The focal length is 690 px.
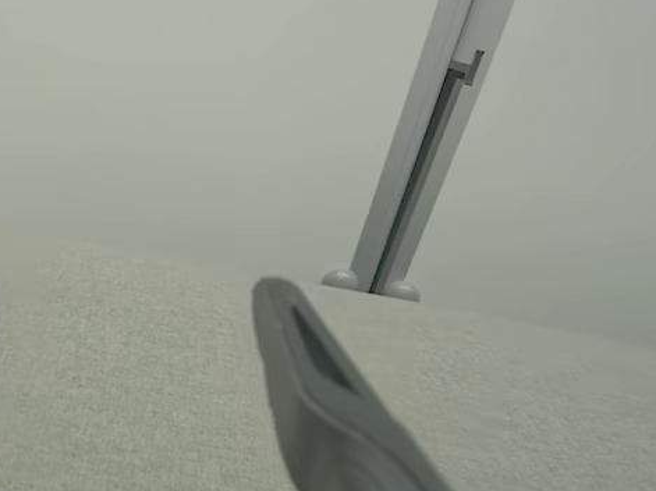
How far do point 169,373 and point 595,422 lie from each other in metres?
0.231

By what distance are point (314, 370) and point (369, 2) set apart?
0.687 m

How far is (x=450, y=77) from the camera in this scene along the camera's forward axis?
0.780 metres

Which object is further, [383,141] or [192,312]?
[383,141]

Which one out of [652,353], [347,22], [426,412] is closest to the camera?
[426,412]

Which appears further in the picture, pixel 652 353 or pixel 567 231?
pixel 567 231

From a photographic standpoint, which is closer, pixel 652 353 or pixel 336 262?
pixel 652 353

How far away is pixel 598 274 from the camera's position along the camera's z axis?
87.7 centimetres

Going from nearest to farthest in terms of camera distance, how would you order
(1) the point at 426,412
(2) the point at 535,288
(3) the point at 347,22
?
(1) the point at 426,412 < (3) the point at 347,22 < (2) the point at 535,288

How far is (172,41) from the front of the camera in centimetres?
71.6

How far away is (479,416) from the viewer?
1.267 ft

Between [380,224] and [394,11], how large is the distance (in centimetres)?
23.5

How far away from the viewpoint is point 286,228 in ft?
2.689

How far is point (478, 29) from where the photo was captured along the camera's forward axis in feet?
2.455

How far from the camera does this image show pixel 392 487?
0.074m

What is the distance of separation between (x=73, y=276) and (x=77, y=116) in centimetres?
38.2

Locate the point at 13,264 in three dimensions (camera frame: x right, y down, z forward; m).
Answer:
(-0.201, 0.013, 0.411)

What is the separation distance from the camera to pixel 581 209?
84.2 cm

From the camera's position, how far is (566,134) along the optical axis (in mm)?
802

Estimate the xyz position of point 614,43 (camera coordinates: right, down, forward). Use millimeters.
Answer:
(274, -199, 766)

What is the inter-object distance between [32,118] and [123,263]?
37.0cm

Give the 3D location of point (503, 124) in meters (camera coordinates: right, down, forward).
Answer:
(0.177, -0.127, 0.793)

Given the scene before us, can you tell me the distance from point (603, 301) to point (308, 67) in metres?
0.442
